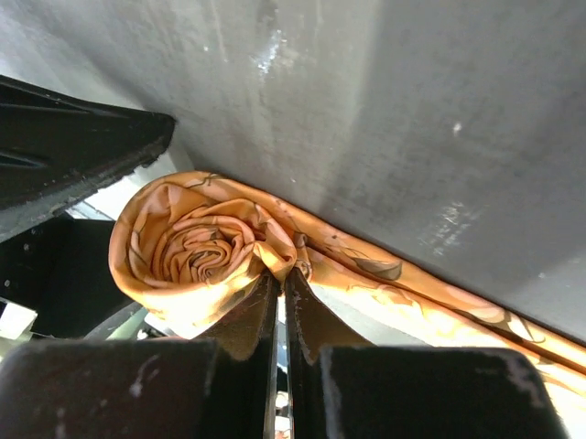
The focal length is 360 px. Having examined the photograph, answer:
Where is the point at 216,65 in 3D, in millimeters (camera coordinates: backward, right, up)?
(-80, -17, 35)

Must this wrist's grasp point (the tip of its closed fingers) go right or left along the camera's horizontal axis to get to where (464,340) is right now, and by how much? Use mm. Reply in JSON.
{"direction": "right", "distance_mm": 57}

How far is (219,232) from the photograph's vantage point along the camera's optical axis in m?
0.123

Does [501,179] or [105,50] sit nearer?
[501,179]

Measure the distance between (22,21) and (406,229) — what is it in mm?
135

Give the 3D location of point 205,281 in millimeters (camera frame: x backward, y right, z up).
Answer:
(-116, -28, -19)

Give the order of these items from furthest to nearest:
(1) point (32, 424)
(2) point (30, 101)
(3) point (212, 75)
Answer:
(2) point (30, 101) → (3) point (212, 75) → (1) point (32, 424)

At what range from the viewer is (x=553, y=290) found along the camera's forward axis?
80 millimetres

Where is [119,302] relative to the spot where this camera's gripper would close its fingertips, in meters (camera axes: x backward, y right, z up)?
(-0.013, -0.075, -0.016)

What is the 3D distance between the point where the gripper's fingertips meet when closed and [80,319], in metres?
0.095

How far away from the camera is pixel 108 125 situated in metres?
0.105

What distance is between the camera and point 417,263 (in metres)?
0.105

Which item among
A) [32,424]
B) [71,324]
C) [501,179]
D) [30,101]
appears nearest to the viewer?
[32,424]

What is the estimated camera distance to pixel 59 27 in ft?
0.343

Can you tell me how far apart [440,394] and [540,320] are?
0.082 metres

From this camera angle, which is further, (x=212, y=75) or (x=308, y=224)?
(x=308, y=224)

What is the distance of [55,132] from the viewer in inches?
4.02

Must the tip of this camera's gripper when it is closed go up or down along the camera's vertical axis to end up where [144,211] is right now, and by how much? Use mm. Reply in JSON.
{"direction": "up", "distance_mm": 24}

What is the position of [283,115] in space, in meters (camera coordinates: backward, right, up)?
(-0.082, -0.002, 0.024)

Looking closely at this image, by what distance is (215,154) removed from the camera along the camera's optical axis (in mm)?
118

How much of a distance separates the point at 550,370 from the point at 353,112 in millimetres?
97

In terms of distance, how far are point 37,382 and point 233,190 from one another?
0.309 feet

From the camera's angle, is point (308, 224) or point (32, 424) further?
point (308, 224)

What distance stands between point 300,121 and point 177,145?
65 millimetres

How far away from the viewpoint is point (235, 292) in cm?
12.3

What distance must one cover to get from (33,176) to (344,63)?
0.086 meters

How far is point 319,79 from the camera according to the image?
0.067m
